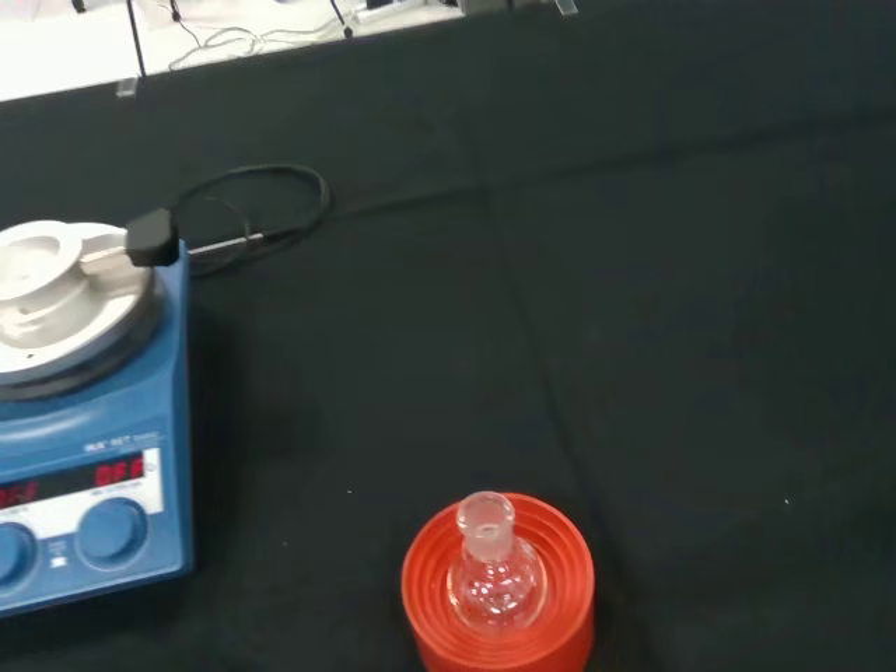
How wide is the round-bottom flask where the fingers would close on it? (Unit: m) Round it.
0.04 metres
What's the straight distance from the red ribbed plastic stand at (507, 651) over to the round-bottom flask at (492, 577)? (Unit: m) Round it.
0.03 metres
Report the depth value at the red ribbed plastic stand. (Unit: m) Round it.
0.40 metres
